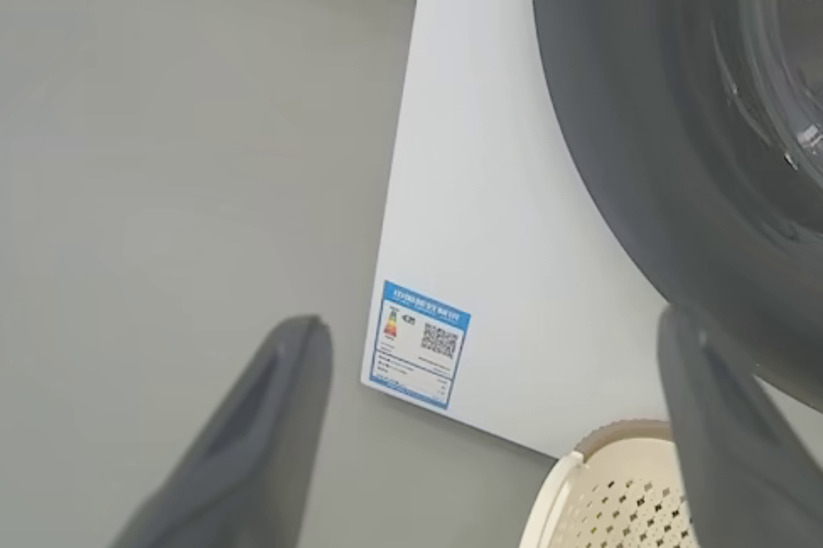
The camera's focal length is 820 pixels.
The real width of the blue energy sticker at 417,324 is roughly 6.7 centimetres.
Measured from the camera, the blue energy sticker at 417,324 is 60.8 centimetres away.
